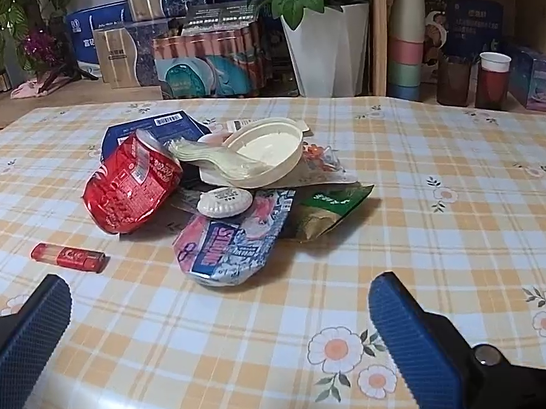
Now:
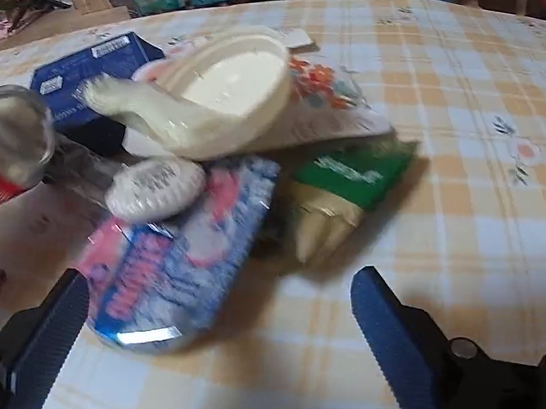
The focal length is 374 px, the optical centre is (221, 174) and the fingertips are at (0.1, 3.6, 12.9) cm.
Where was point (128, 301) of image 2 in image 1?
[214, 257]
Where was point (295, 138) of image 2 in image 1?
[301, 183]
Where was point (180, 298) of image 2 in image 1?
[246, 254]
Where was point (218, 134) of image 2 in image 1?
[263, 175]
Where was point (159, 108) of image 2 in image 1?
[227, 159]
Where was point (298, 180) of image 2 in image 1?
[303, 204]
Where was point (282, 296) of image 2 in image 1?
[297, 262]
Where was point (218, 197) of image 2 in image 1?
[261, 208]
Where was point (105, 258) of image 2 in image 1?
[192, 239]
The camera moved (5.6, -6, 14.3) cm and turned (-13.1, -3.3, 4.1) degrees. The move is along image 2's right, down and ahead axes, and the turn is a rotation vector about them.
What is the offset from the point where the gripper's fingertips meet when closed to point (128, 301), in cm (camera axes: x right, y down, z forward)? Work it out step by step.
Match in image 1: (214, 257)
Lens distortion: small
With the camera's turn undone = (214, 257) rotated by (13.1, 3.3, -4.1) degrees = (238, 170)
Parallax in y = 170 - 301 = -131 px
Pixels from centre = 170 - 174 = -4 px
Depth = (focal length * move down - pixels from centre * move ahead) / parallax = (374 * (-6) - (-4) * 14.3) / (-131) = (-2244 - (-57.2)) / (-131) = -2186.8 / (-131) = 16.7 cm
Right of the camera ≈ -4.4 cm
Down from the camera ≈ 6.0 cm
Offset = (right, down, depth) - fingertips = (-4.4, 6.0, 16.7) - (0.1, 3.6, 12.9) = (-4.5, 2.4, 3.8) cm
Would the fingertips close on that exact spot? no
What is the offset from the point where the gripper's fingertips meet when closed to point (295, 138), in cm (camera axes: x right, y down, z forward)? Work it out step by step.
Match in image 1: (301, 183)
Lens distortion: small
With the camera's turn undone = (301, 183) rotated by (13.1, 3.3, -4.1) degrees = (323, 89)
Parallax in y = 89 - 138 = -49 px
Pixels from centre = 89 - 174 = -85 px
Depth = (focal length * move down - pixels from centre * move ahead) / parallax = (374 * (-6) - (-85) * 14.3) / (-49) = (-2244 - (-1215.5)) / (-49) = -1028.5 / (-49) = 21.0 cm
Right of the camera = (x - centre x) * depth / focal length = (295 - 221) * 21.0 / 374 = 4.2 cm
Down from the camera = (y - centre y) * depth / focal length = (138 - 174) * 21.0 / 374 = -2.0 cm
Offset = (right, down, depth) - fingertips = (4.2, -2.0, 21.0) - (0.1, 3.6, 12.9) = (4.1, -5.6, 8.1) cm
Would the fingertips close on that exact spot? no
